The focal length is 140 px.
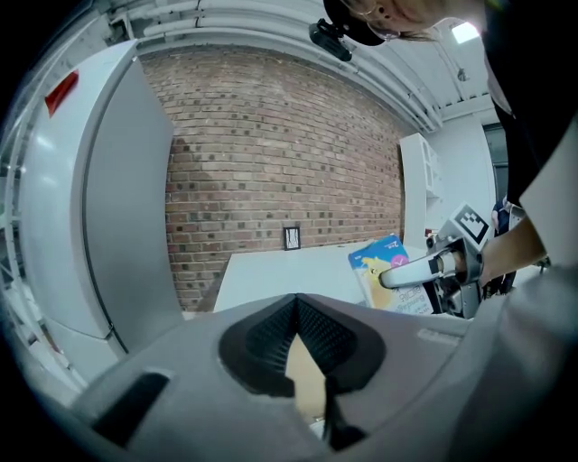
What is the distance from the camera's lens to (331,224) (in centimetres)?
101.7

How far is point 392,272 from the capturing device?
6.08 inches

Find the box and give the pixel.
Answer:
(384, 268)

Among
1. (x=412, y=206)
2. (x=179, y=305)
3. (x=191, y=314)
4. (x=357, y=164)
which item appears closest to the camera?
(x=179, y=305)

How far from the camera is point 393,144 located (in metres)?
1.27

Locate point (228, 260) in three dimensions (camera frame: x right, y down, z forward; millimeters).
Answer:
(-381, 202, 782)

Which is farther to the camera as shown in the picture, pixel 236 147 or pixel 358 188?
pixel 358 188

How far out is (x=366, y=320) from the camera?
60 mm

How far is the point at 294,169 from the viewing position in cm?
87.8

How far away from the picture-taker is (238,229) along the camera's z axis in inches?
31.08

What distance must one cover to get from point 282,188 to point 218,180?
396 millimetres

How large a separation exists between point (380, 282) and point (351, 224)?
3.304ft

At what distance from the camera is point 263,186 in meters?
0.82

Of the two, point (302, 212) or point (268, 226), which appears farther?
point (302, 212)

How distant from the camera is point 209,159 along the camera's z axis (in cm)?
68.9

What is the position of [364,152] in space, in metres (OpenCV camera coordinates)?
(0.684, -0.698, 1.094)

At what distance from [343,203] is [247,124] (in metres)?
0.91

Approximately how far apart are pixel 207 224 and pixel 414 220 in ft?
6.32
